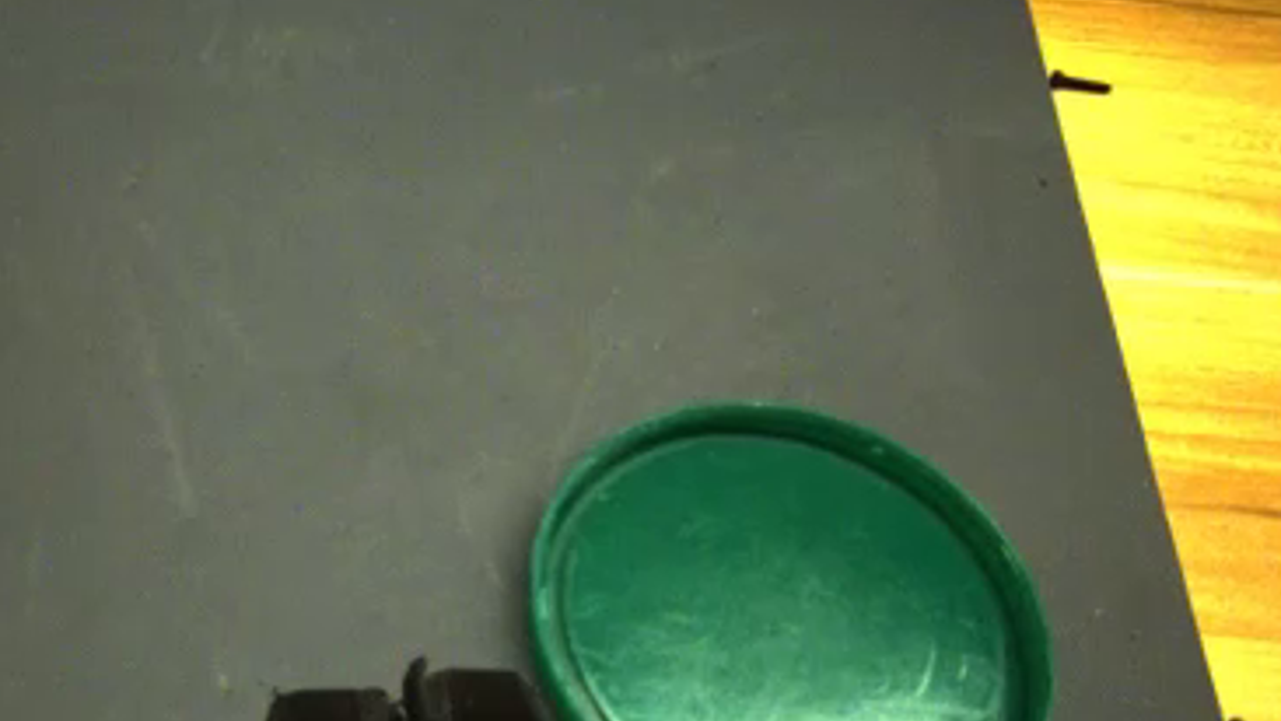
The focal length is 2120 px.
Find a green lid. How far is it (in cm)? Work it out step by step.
Pixel: (792, 617)
Edges: (530, 640), (1048, 640)
Span in pixels = 1048 - 530 = 518 px
Physical span ≈ 7.2 cm
Distance from the camera = focal length · physical span / span in pixels = 2120 · 7.2 / 518 = 29.5 cm
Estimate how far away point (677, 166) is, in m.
0.36
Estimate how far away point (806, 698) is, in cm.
29.3
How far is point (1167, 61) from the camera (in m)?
0.39
